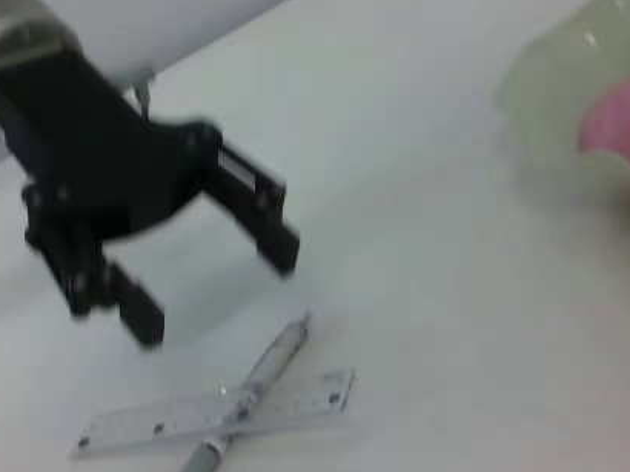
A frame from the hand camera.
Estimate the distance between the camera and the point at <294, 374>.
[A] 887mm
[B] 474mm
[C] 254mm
B
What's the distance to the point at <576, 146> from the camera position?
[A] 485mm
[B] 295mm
A
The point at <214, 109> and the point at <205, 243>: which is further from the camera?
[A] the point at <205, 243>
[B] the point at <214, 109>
B
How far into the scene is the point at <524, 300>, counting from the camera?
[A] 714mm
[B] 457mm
B
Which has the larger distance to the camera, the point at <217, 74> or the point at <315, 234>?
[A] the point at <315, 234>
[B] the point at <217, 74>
B
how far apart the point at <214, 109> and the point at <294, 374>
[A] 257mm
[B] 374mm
B
